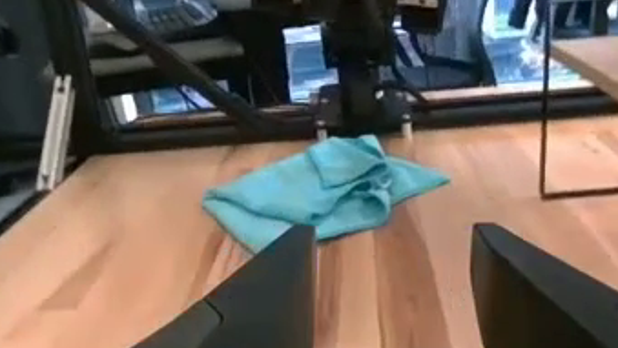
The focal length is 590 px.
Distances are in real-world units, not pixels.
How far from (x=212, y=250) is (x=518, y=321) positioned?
0.460 meters

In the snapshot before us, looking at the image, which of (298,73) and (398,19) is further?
(298,73)

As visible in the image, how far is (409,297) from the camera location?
42.8 centimetres

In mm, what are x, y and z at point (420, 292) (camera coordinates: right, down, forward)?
(82, 87, 434)

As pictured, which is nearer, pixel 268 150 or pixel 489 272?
pixel 489 272

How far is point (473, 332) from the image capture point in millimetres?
386

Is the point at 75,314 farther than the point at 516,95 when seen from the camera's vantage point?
No

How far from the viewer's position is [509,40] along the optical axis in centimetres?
334.0

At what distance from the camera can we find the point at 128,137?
32.04 inches

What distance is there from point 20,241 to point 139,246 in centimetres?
13.0

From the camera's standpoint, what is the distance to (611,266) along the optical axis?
0.435 m

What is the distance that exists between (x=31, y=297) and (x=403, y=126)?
1.495 feet

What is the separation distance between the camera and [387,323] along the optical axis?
404 mm

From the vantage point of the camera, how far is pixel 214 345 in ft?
0.208

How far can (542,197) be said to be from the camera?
551mm

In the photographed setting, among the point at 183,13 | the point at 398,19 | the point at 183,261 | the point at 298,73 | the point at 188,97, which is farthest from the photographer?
the point at 183,13

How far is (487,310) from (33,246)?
0.555m

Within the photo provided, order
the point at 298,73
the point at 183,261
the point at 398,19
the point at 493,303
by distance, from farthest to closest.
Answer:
the point at 298,73, the point at 398,19, the point at 183,261, the point at 493,303

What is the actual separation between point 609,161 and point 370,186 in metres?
0.261

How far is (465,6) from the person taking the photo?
9.302ft

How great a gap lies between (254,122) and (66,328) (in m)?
0.405

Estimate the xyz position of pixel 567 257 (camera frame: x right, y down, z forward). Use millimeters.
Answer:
(203, 65, 452)

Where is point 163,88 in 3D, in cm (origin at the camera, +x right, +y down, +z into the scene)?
(-24.6, -14.7, 101.6)
